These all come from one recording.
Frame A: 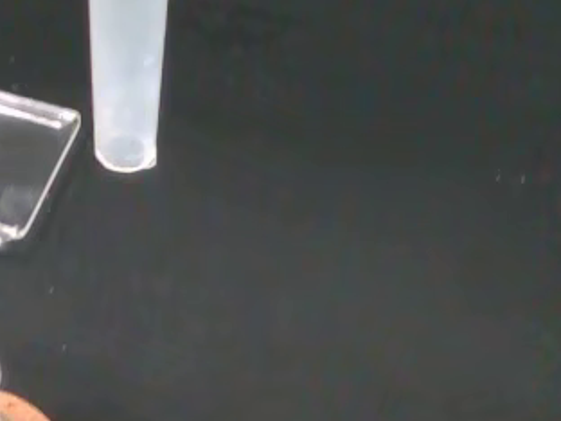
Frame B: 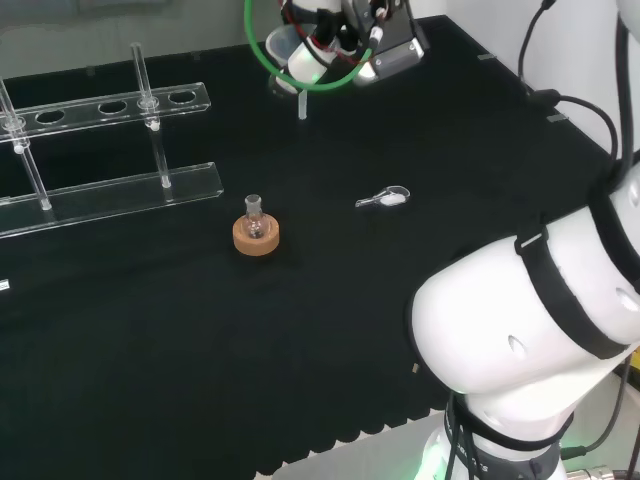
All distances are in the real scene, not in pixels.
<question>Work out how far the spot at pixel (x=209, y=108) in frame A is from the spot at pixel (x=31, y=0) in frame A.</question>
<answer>13.1 cm</answer>
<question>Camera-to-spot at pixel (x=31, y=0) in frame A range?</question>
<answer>64.7 cm</answer>
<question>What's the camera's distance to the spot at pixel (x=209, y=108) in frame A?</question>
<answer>61.1 cm</answer>
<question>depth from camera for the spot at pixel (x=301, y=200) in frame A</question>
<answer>57.4 cm</answer>
